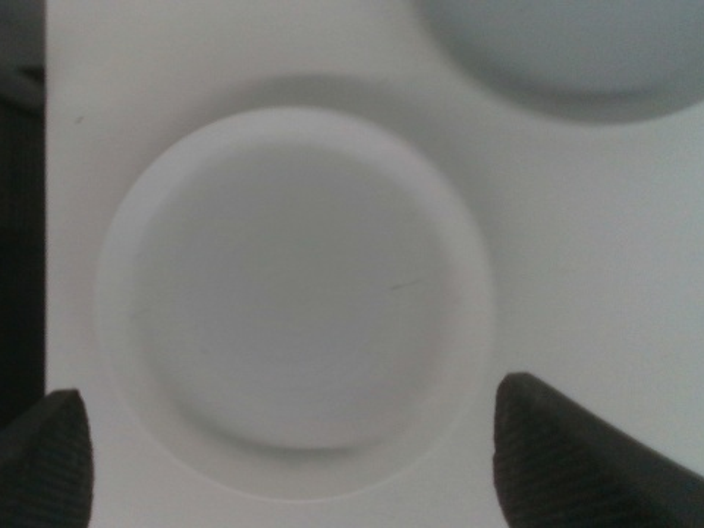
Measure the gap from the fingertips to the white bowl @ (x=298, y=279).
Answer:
214 millimeters.
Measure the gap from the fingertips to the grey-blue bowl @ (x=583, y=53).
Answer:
283 millimeters.
